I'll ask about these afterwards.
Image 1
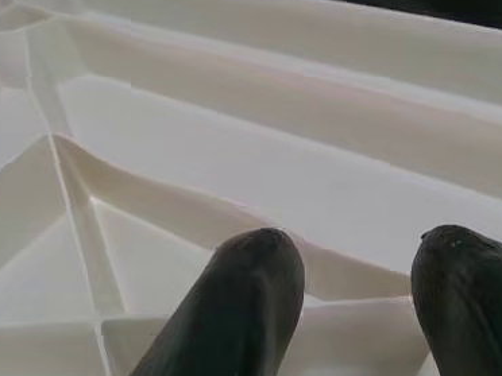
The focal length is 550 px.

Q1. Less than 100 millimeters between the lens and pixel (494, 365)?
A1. Yes

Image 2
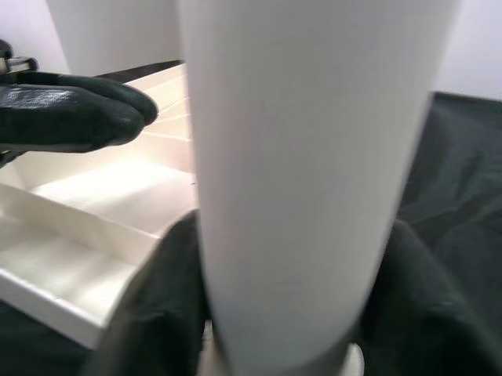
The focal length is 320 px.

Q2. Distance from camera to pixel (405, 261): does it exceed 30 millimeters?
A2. Yes

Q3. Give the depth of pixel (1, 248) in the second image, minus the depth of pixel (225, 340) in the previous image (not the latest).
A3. 146 millimeters

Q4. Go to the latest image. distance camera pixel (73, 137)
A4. Approximately 114 millimeters

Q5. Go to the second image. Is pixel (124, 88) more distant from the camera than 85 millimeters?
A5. Yes

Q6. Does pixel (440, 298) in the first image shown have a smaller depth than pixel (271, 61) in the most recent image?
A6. No

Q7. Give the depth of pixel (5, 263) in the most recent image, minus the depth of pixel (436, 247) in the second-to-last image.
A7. 114 millimeters

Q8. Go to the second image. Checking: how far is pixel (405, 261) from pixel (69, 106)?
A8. Approximately 112 millimeters

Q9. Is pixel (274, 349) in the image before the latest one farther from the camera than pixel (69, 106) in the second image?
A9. No

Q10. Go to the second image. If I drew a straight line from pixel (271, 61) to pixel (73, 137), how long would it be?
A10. Approximately 92 millimeters

